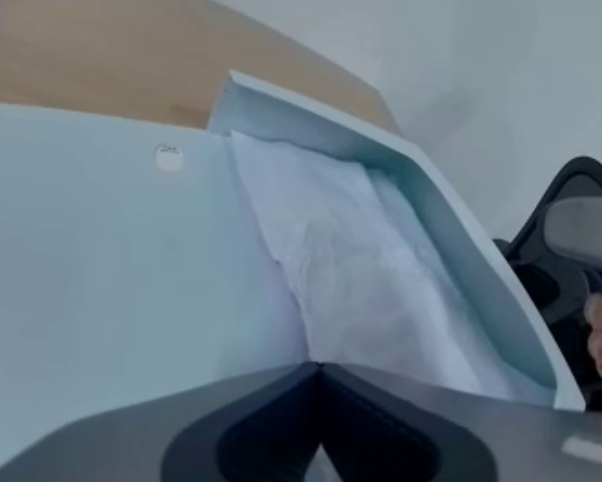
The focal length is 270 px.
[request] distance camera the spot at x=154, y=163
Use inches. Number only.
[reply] 6.7
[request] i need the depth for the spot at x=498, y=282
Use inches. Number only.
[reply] 7.4
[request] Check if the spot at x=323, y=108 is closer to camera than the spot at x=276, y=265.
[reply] No
